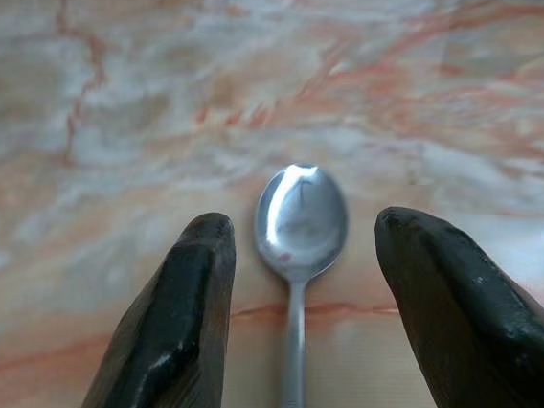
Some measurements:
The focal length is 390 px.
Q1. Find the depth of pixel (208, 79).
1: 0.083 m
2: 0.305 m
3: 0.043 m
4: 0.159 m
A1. 2

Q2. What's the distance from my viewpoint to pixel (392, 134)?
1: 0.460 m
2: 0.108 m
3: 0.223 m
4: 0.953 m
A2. 3

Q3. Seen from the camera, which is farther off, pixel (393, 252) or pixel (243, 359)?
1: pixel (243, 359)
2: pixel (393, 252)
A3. 1

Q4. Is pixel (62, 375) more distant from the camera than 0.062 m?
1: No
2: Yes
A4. 2

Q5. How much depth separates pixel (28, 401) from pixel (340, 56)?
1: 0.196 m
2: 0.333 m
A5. 1

